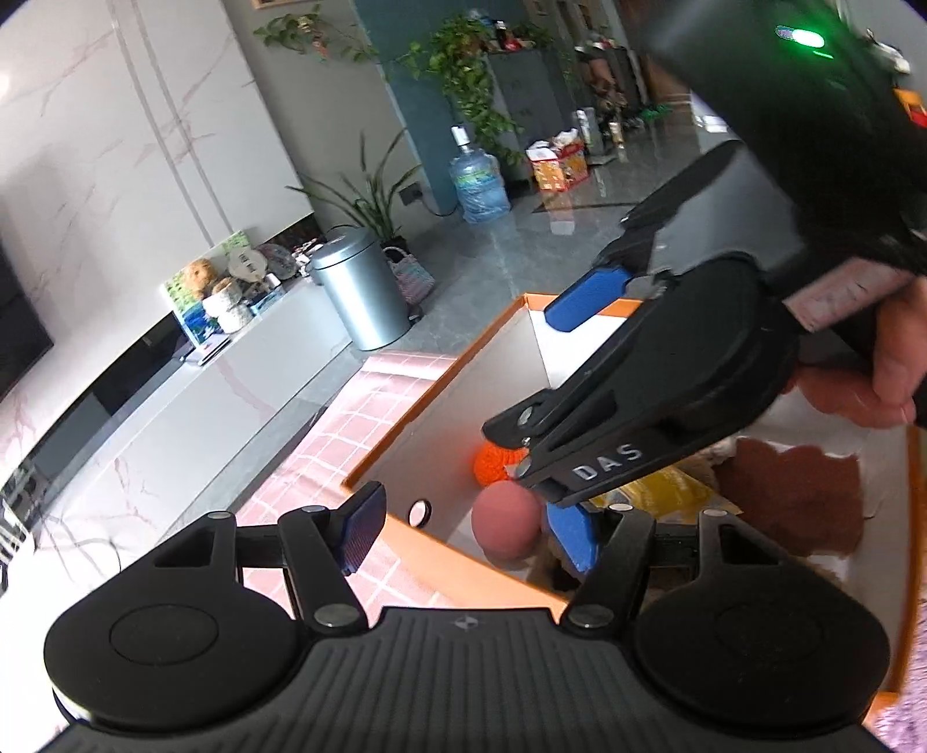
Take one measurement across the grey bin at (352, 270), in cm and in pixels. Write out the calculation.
Actual size ≈ 23.6 cm
Edge pixels: (332, 301), (392, 274)
Size in pixels = √((392 - 332)² + (301 - 274)²) = 66 px
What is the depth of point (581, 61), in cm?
366.4
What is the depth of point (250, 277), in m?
1.437
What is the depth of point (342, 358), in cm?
159.4
